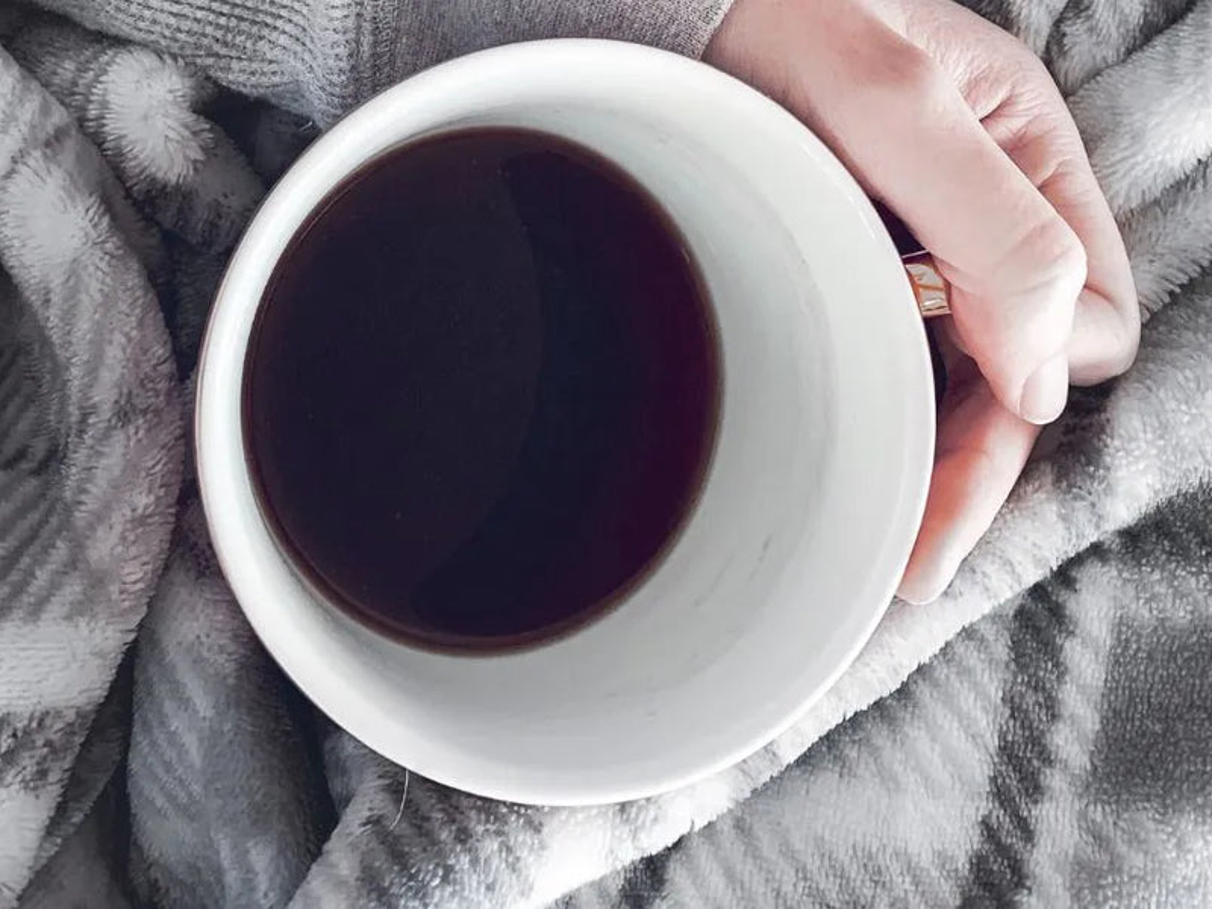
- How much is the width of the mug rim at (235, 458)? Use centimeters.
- 8.9 centimeters.
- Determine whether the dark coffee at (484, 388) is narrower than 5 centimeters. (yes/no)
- No.
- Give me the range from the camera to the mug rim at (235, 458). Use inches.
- 10.0 inches.
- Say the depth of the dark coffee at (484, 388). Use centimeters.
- 29.8 centimeters.
